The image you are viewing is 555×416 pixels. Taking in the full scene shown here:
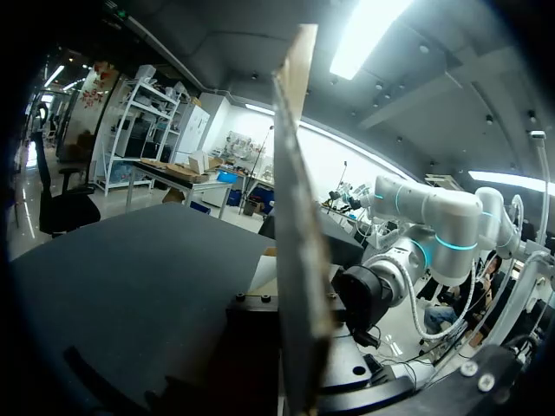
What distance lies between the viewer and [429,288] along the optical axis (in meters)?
2.109

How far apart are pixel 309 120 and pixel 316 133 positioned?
1.630 feet

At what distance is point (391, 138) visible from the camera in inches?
166.81

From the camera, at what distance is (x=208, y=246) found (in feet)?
1.602

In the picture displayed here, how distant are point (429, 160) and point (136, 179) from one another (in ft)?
23.750

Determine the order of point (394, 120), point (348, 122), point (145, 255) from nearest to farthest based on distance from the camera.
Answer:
point (145, 255) → point (394, 120) → point (348, 122)

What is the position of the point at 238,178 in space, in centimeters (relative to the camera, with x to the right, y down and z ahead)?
(-112.2, -85.7, 426.1)

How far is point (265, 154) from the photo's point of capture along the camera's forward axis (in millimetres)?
4604

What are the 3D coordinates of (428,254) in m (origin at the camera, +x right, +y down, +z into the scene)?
(0.301, 0.084, 0.290)

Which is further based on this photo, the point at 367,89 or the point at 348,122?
the point at 348,122

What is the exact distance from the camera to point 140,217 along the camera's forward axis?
0.444m

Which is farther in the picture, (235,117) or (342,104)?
(235,117)

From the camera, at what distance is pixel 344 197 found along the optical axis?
2124 millimetres

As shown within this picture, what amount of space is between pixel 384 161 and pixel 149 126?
18.727ft

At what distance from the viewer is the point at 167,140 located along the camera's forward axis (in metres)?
2.866

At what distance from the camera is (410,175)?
15.097 ft

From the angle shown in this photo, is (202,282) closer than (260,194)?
Yes

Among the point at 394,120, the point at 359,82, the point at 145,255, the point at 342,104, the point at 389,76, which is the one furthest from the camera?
the point at 342,104

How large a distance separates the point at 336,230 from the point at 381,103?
9.446 ft

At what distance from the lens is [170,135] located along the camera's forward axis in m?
2.854

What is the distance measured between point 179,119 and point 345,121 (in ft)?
13.134

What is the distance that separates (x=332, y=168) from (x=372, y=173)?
4.192 feet

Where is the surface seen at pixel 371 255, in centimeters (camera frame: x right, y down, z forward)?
(94.5, 44.8, 181.7)
